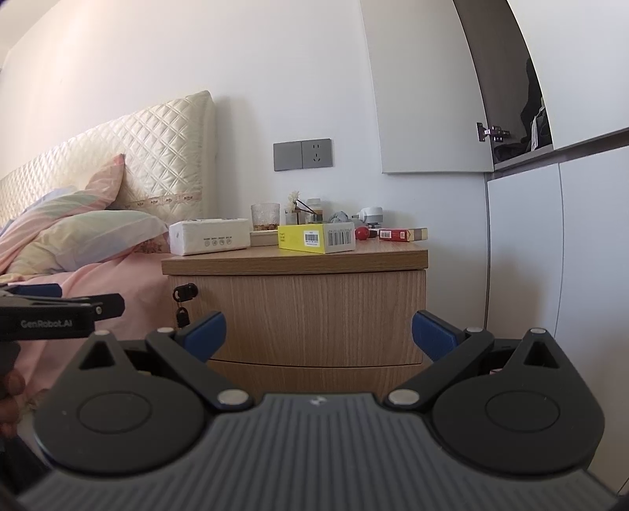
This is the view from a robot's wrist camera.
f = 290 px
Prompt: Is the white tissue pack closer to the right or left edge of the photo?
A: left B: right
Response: A

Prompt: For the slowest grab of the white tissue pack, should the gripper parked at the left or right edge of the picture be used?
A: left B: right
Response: B

